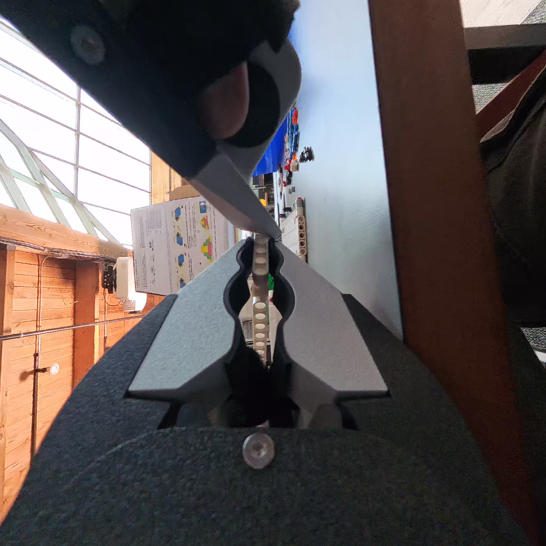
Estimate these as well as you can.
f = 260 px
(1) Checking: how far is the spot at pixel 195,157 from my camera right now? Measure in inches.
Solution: Approximately 3.1 in.
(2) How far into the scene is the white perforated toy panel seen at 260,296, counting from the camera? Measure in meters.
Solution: Around 0.127 m.
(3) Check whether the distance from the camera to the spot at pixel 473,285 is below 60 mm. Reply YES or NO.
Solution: NO.
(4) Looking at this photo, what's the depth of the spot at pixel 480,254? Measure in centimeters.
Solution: The spot at pixel 480,254 sits about 8.3 cm away.
